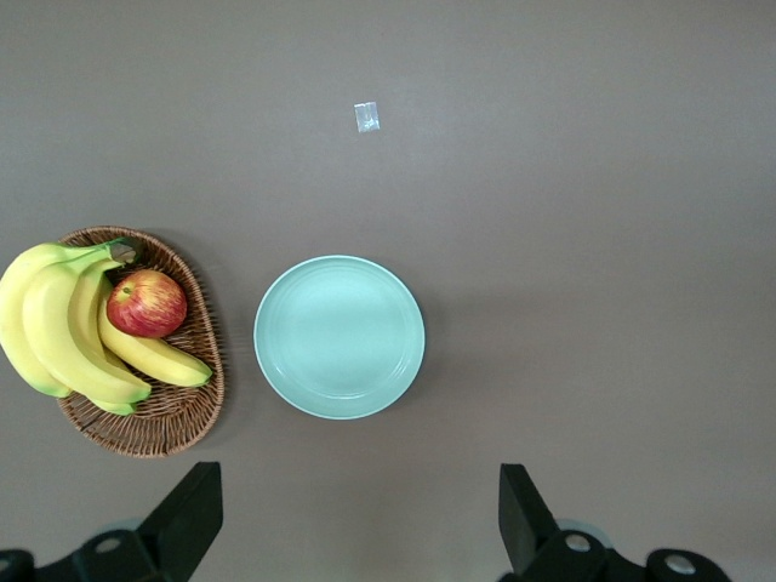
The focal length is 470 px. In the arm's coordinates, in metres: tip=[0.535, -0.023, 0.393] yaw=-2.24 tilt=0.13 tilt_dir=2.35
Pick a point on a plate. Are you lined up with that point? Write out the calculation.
Plate: at (340, 337)
Going straight down, the gripper lands at: (387, 278)
Offset right in the image ≈ -0.058 m
Offset up in the image ≈ -0.073 m
Image right, in the arm's axes = (cos(yaw), sin(yaw)) = (cos(-2.24), sin(-2.24)) = (-0.620, -0.784)
Image up, in the arm's axes = (-sin(yaw), cos(yaw)) = (0.784, -0.620)
Move = offset right × image right + offset up × image up = -0.058 × (-0.620, -0.784) + (-0.073) × (0.784, -0.620) = (-0.021, 0.091) m
Goal = tip + move = (0.535, -0.023) + (-0.021, 0.091) = (0.514, 0.068) m
Distance to move = √((-0.021)² + 0.091²) = 0.093 m
Lined up (within 0.02 m)? 0.093 ≥ 0.02, so no
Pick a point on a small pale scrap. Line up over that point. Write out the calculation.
Small pale scrap: at (366, 117)
Going straight down, the gripper lands at: (387, 278)
Offset right in the image ≈ -0.019 m
Offset up in the image ≈ 0.177 m
Image right, in the arm's axes = (cos(yaw), sin(yaw)) = (cos(-2.24), sin(-2.24)) = (-0.620, -0.784)
Image up, in the arm's axes = (-sin(yaw), cos(yaw)) = (0.784, -0.620)
Move = offset right × image right + offset up × image up = -0.019 × (-0.620, -0.784) + 0.177 × (0.784, -0.620) = (0.151, -0.095) m
Goal = tip + move = (0.535, -0.023) + (0.151, -0.095) = (0.686, -0.118) m
Distance to move = √(0.151² + (-0.095)²) = 0.178 m
Lined up before moving (within 0.02 m)? 0.178 ≥ 0.02, so no
